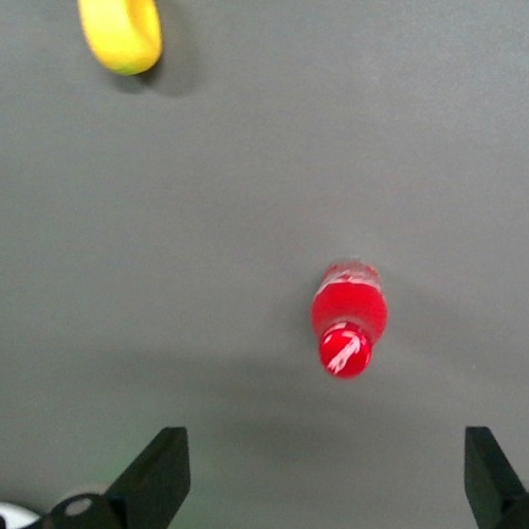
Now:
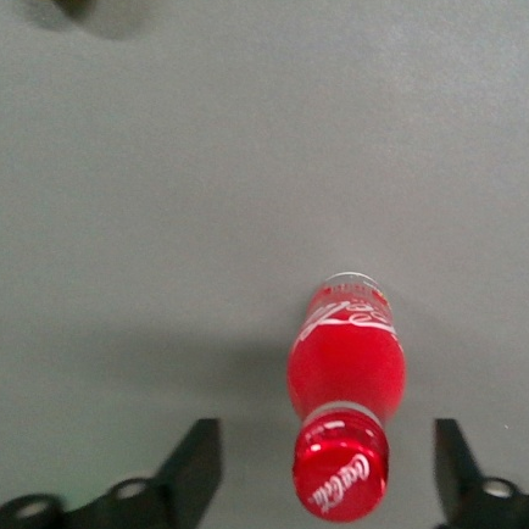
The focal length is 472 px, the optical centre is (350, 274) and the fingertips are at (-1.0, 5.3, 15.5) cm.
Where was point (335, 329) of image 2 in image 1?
[340, 285]
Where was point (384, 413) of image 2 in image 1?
[372, 328]
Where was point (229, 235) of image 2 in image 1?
[256, 231]
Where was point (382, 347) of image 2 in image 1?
[370, 295]
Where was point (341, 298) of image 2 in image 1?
[344, 269]
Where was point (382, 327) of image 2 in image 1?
[370, 284]
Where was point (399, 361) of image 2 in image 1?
[382, 304]
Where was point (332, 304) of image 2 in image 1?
[337, 272]
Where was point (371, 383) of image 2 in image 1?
[363, 313]
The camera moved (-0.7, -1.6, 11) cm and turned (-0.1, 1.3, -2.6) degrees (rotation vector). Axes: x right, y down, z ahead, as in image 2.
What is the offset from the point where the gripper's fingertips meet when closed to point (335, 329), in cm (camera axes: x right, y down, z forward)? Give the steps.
In image 1: (340, 285)
Lens distortion: small
Corrected for the turn = (340, 285) rotated by (0.1, -1.3, 2.6) degrees = (329, 283)
Disparity in y = 283 - 329 = -46 px
Pixels from centre = 283 - 274 = 9 px
Depth = (focal length · move down - pixels from centre · move ahead) / disparity = (472 · (-1.6) - 9 · 11) / (-46) = (-755.2 - 99) / (-46) = -854.2 / (-46) = 18.6 cm
Right of the camera = (x - centre x) · depth / focal length = (335 - 350) · 18.6 / 472 = -0.6 cm
Down from the camera = (y - centre y) · depth / focal length = (329 - 274) · 18.6 / 472 = 2.2 cm
From the fingertips = (right, down, depth) - fingertips = (-0.6, 2.2, 18.6) - (-1.0, 5.3, 15.5) = (0.4, -3.1, 3.1) cm
Is that point where the fingertips would close? no
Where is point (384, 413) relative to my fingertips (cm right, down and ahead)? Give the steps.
In image 1: (372, 328)
Lens distortion: small
Corrected for the turn = (372, 328) rotated by (0.1, -1.3, 2.6) degrees = (359, 328)
Disparity in y = 328 - 413 = -85 px
Pixels from centre = 328 - 274 = 54 px
Depth = (focal length · move down - pixels from centre · move ahead) / disparity = (472 · (-1.6) - 54 · 11) / (-85) = (-755.2 - 594) / (-85) = -1349.2 / (-85) = 15.9 cm
Right of the camera = (x - centre x) · depth / focal length = (384 - 350) · 15.9 / 472 = 1.1 cm
Down from the camera = (y - centre y) · depth / focal length = (413 - 274) · 15.9 / 472 = 4.7 cm
From the fingertips = (right, down, depth) - fingertips = (1.1, 4.7, 15.9) - (-1.0, 5.3, 15.5) = (2.1, -0.6, 0.4) cm
Is that point where the fingertips would close? maybe
